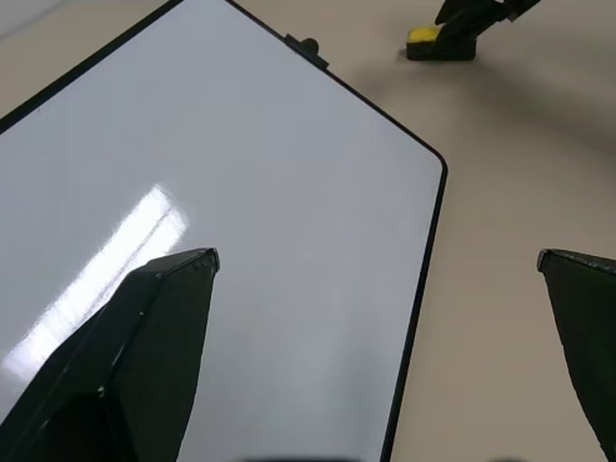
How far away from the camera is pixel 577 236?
268mm

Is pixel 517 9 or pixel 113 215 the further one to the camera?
pixel 517 9

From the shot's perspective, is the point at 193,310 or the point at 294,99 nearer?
the point at 193,310

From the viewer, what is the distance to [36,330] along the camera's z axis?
0.166 meters

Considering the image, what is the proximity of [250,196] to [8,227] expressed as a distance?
9.8 centimetres

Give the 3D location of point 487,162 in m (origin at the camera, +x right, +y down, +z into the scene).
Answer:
(0.123, -0.046, 0.328)

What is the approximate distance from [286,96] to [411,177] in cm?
8.9

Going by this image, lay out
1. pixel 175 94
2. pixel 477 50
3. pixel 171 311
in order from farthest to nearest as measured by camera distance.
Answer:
pixel 477 50 → pixel 175 94 → pixel 171 311

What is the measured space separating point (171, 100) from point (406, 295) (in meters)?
0.150

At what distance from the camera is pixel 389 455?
198 millimetres

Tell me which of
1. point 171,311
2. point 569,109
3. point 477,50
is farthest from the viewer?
point 477,50

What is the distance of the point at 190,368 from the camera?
8.7 centimetres

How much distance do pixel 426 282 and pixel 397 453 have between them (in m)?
0.092

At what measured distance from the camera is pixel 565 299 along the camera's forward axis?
0.091 m

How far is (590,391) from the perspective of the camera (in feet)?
0.263

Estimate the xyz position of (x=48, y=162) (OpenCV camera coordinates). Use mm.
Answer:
(-100, -26, 196)

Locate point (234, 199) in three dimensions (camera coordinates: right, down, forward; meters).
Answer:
(-0.034, -0.015, 0.230)

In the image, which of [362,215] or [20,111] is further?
[362,215]

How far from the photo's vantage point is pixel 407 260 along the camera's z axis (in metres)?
0.260

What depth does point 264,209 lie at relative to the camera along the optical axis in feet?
0.770

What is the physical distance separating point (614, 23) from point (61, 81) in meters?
0.491

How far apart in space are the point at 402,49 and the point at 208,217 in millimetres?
340

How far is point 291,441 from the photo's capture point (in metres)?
0.185
